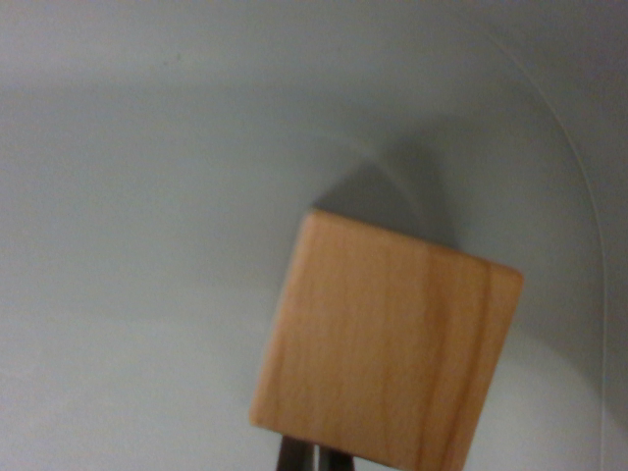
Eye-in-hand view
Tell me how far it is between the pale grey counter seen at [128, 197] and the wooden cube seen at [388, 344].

7.7 cm or so.

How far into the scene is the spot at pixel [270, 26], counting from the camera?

Close to 14.8 cm.

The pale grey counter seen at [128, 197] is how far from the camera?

Its depth is about 15.3 cm.

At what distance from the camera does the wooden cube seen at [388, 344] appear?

I'd estimate 12.2 cm.

